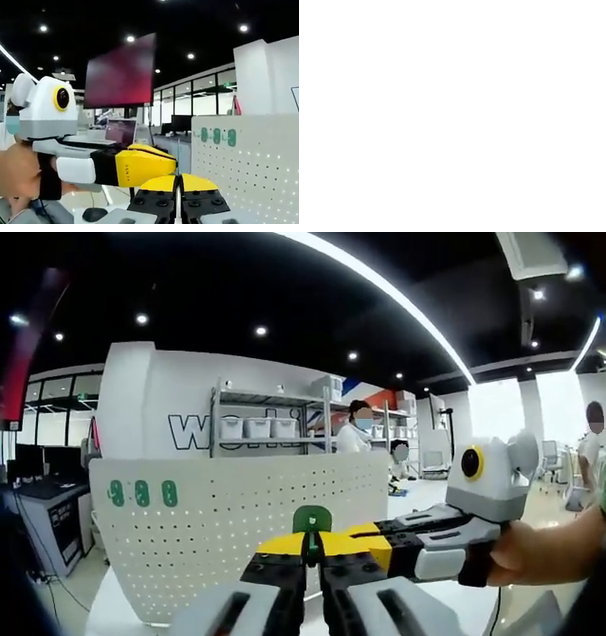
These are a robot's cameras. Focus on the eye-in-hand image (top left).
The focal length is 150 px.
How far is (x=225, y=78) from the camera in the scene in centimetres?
352.6

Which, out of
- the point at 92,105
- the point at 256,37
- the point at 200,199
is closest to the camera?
the point at 200,199

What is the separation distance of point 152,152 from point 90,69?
99.1 cm

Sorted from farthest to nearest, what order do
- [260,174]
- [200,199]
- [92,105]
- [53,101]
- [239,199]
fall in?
1. [92,105]
2. [239,199]
3. [260,174]
4. [53,101]
5. [200,199]

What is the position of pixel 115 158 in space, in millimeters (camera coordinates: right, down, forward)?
(-26, 34, 105)

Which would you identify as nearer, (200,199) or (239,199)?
(200,199)

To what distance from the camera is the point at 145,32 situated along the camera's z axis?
289.0cm

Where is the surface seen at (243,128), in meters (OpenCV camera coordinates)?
(0.215, 0.040, 0.294)

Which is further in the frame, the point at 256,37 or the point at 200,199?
the point at 256,37

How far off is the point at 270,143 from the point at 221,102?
12.518ft

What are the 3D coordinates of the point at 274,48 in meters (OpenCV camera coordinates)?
(2.243, -1.192, 1.809)

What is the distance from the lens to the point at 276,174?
0.202 metres

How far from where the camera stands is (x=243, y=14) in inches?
74.44

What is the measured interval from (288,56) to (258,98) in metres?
1.013

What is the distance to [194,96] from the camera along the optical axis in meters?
4.698

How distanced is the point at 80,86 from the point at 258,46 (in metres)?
6.620

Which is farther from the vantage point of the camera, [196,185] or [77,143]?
[77,143]

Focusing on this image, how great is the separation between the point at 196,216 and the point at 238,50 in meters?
3.137

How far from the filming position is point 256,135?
26.0 centimetres

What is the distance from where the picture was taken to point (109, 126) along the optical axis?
0.999m

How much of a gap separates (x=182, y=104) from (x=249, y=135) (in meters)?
5.033

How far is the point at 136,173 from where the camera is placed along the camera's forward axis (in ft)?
0.348

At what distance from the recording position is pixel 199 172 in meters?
0.430
